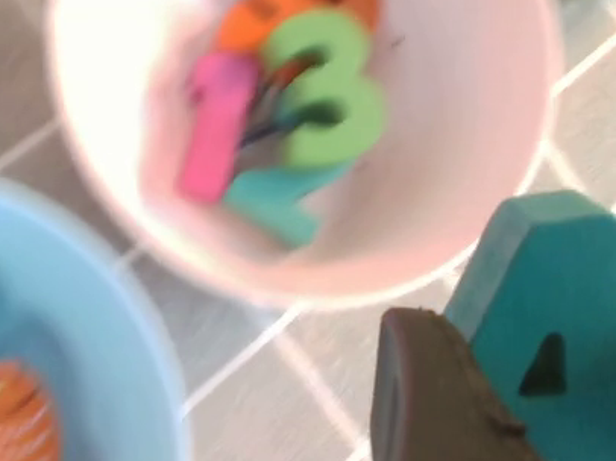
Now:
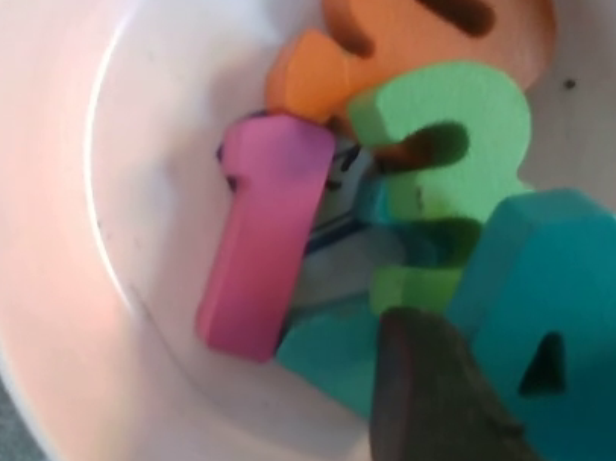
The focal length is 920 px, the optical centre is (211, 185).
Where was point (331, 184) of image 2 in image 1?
[255, 100]
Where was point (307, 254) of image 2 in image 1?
[246, 141]
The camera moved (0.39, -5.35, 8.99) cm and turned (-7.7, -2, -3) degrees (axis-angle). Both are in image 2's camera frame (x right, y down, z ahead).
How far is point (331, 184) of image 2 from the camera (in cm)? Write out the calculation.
Match in image 1: (255, 100)
Lens distortion: small
Corrected for the turn = (255, 100) rotated by (7.7, 2, 3) degrees = (296, -24)
Disparity in y = -24 − 184 = -208 px
Pixels from centre = -24 − 185 = -209 px
Depth = (focal length × move down − pixels from centre × move ahead) / disparity = (920 × (-5.35) − (-209) × 8.99) / (-208) = (-4922 − (-1878.91)) / (-208) = -3043.09 / (-208) = 14.6 cm
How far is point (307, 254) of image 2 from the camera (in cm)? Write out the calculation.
Match in image 1: (246, 141)
Lens distortion: small
Corrected for the turn = (246, 141) rotated by (7.7, 2, 3) degrees = (285, 18)
Disparity in y = 18 − 254 = -236 px
Pixels from centre = 18 − 185 = -167 px
Depth = (focal length × move down − pixels from centre × move ahead) / disparity = (920 × (-5.35) − (-167) × 8.99) / (-236) = (-4922 − (-1501.33)) / (-236) = -3420.67 / (-236) = 14.5 cm
